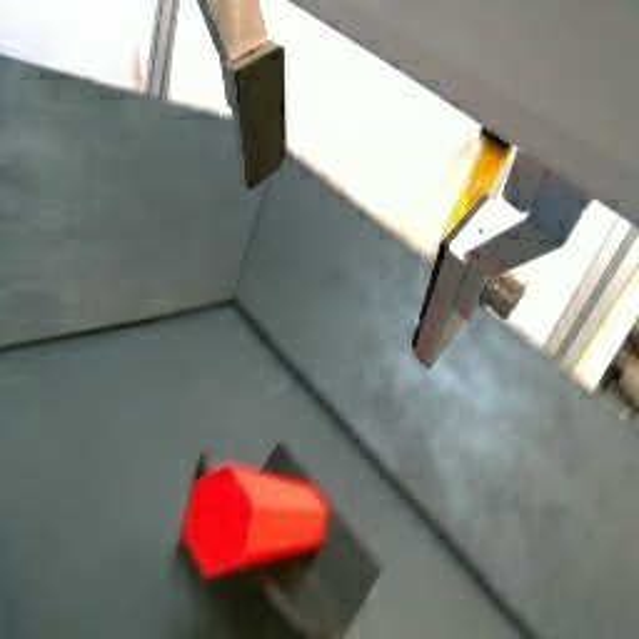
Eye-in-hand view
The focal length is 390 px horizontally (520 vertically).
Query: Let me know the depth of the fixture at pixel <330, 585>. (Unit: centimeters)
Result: Around 31.5 cm.
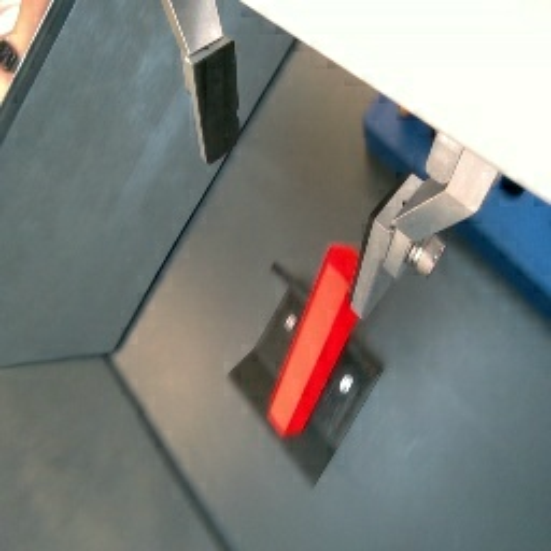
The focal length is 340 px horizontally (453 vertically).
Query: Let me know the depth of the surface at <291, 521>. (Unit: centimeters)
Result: Around 35.2 cm.
